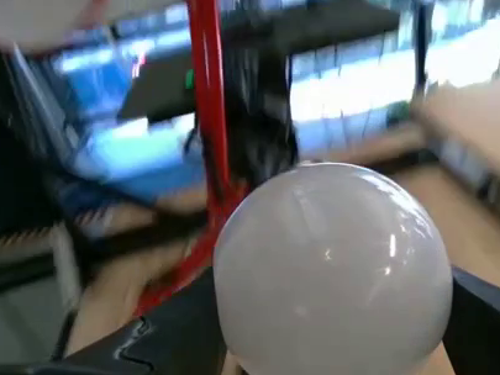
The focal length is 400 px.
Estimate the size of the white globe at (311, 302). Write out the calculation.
Real size ≈ 5.5 cm
Edges: (245, 370), (415, 199)
Size in the image = √((415 - 245)² + (370 - 199)²) = 241 px
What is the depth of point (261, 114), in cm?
55.5
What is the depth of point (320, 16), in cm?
110.5
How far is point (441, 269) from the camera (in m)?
0.088
